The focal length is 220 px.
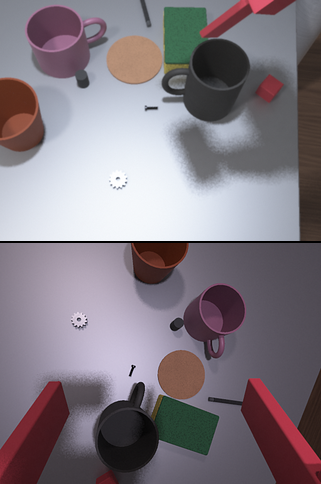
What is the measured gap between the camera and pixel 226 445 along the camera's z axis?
16.89 inches

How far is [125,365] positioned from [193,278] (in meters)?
0.221

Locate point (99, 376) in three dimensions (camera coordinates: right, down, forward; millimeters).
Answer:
(-107, 23, 383)

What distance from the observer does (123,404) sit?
320 mm

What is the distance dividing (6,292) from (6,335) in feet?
0.234

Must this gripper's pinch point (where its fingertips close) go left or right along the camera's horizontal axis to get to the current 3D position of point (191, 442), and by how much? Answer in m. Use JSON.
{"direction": "right", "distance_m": 0.056}

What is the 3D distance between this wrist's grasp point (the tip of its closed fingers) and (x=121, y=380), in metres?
0.279

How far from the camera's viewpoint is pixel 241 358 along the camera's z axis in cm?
45.0

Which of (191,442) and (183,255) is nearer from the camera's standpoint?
(183,255)

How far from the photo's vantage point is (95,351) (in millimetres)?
385

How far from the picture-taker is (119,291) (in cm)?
40.2

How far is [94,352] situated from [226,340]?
0.259 m

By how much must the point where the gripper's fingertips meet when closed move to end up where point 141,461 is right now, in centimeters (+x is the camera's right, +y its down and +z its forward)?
(-2.3, 11.5, 17.7)

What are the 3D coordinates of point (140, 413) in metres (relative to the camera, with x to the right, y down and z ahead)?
(-0.035, 0.089, 0.391)

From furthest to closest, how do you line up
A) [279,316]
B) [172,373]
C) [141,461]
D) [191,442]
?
[279,316], [172,373], [191,442], [141,461]

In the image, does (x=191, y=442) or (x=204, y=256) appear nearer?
(x=191, y=442)

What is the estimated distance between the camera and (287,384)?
18.55 inches

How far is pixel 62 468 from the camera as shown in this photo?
0.360 meters

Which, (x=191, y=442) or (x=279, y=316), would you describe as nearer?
(x=191, y=442)

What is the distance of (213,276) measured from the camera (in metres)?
0.448

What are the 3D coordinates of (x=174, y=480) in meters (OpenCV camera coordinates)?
(0.025, 0.213, 0.400)

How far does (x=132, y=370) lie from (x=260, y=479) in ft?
1.110

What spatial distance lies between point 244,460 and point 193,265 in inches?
15.83

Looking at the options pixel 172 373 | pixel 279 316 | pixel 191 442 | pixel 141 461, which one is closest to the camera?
pixel 141 461

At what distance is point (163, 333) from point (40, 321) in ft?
0.696

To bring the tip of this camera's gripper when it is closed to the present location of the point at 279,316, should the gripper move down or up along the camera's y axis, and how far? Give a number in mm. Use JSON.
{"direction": "up", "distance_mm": 119}

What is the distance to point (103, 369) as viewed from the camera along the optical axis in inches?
15.19
